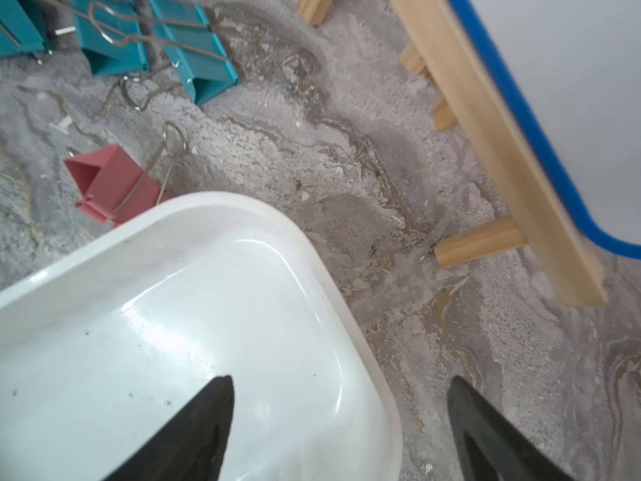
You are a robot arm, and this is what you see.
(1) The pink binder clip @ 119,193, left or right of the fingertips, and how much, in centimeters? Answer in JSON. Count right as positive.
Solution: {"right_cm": -11}
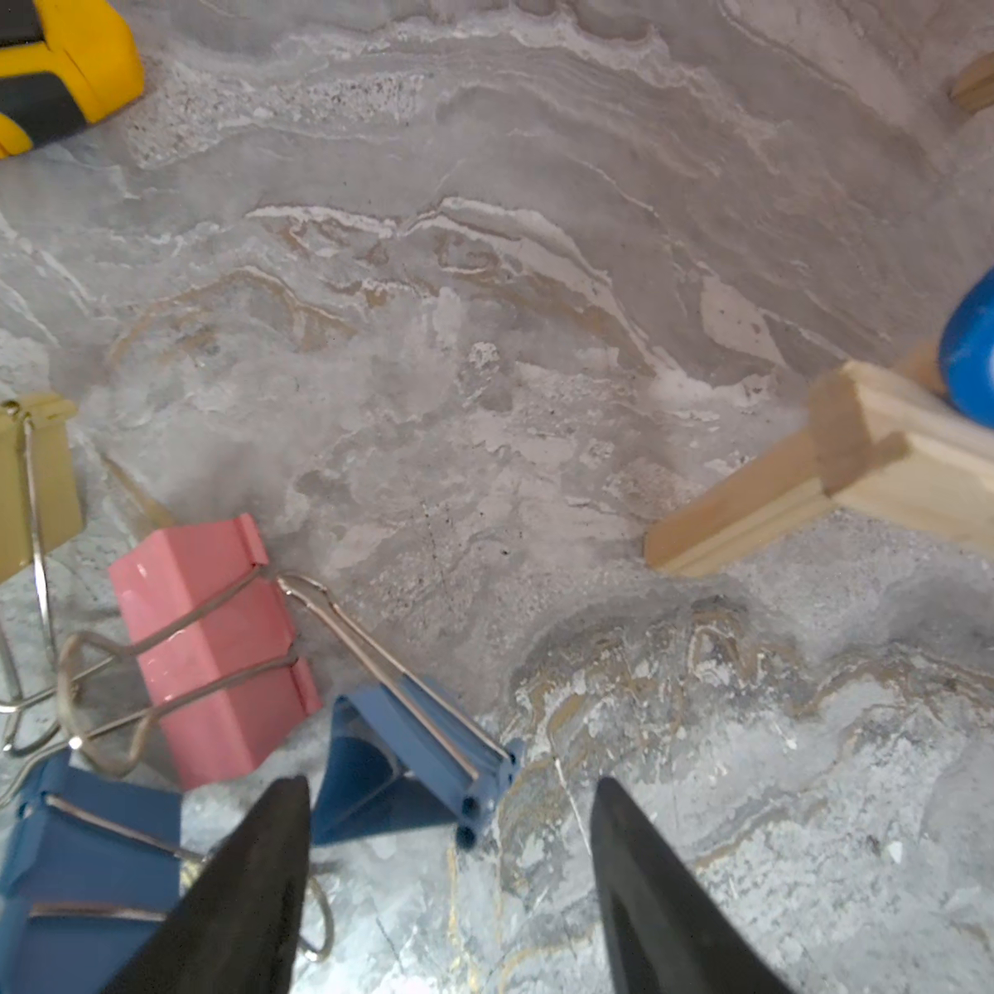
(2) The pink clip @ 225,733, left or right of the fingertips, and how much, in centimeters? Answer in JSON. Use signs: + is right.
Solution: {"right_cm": -5}
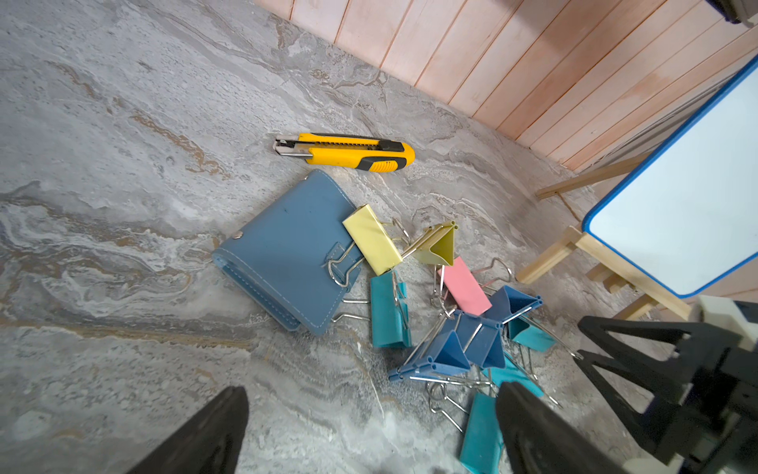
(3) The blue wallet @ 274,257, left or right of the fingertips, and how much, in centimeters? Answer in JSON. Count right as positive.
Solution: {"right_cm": -6}
